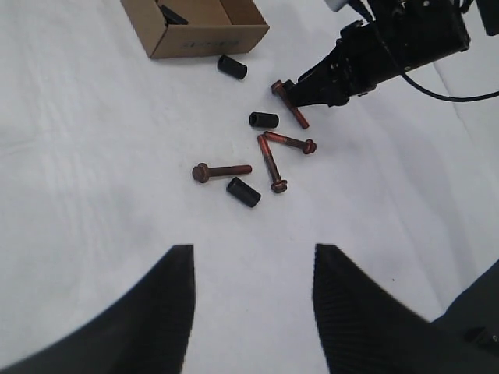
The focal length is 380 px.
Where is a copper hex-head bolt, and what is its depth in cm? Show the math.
Location: (277, 89)
Edges: (274, 83), (303, 128)
Apparent size = √((303 - 274)² + (128 - 83)²) = 54 px
Real size ≈ 6.9 cm
Distance = focal length × real size / apparent size = 380 × 6.9 / 54 = 48.6 cm
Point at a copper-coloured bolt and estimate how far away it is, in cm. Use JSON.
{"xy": [307, 146], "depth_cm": 47.6}
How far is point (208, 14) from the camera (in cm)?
49.2
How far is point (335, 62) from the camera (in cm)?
40.6
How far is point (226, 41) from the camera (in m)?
0.450
